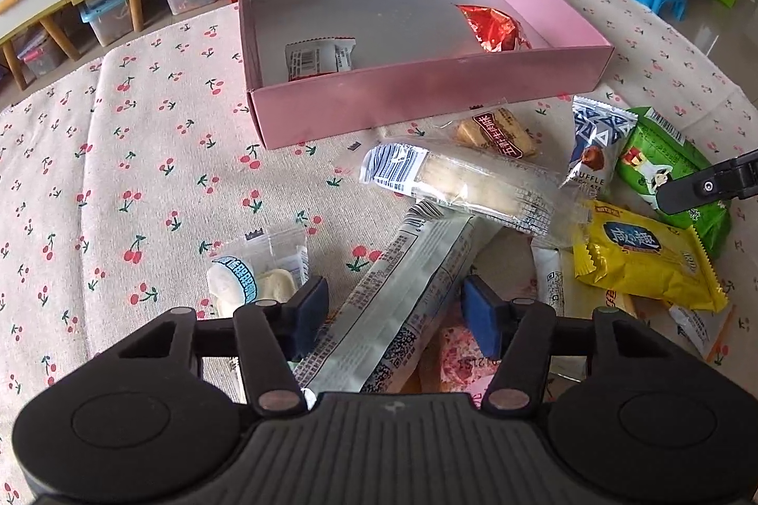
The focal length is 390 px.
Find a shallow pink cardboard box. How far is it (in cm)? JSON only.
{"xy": [428, 96], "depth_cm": 22.4}
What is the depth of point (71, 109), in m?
0.239
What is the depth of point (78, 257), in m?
0.173
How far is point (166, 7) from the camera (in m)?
0.910
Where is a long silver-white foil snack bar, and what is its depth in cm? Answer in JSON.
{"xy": [397, 301], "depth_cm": 13.2}
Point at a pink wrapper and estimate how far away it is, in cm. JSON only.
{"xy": [459, 358], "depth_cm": 13.5}
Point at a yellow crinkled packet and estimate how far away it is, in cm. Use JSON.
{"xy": [643, 254], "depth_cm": 15.3}
